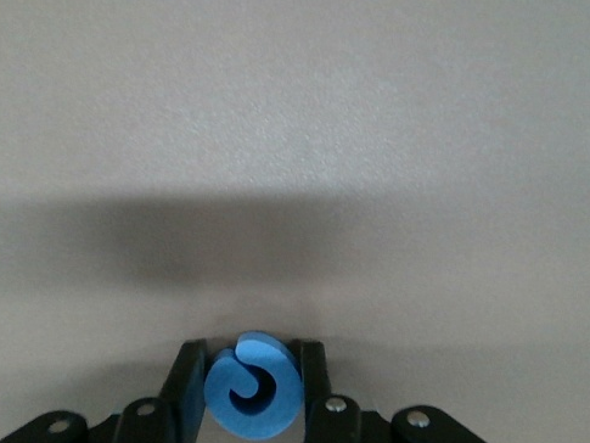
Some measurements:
1. Depth to the blue curled letter at (249, 385), please.
(A) 146 mm
(B) 300 mm
(C) 1263 mm
(D) 616 mm
(A) 146 mm
2. Depth to the point at (99, 79), please.
(A) 100 mm
(B) 68 mm
(C) 147 mm
(D) 217 mm
(C) 147 mm
3. Depth to the point at (473, 308), please.
(A) 160 mm
(B) 101 mm
(A) 160 mm
4. Depth to the point at (51, 67), please.
(A) 267 mm
(B) 146 mm
(B) 146 mm
5. Depth to the point at (275, 257), please.
(A) 155 mm
(B) 95 mm
(A) 155 mm
6. Depth to the point at (531, 94), please.
(A) 341 mm
(B) 156 mm
(B) 156 mm
7. If I'm looking through this camera, how far away is the point at (372, 97)?
(A) 153 mm
(B) 326 mm
(C) 694 mm
(D) 1478 mm
(A) 153 mm
8. In this picture, how far from the camera is the point at (560, 312)?
(A) 162 mm
(B) 308 mm
(C) 583 mm
(D) 86 mm
(A) 162 mm
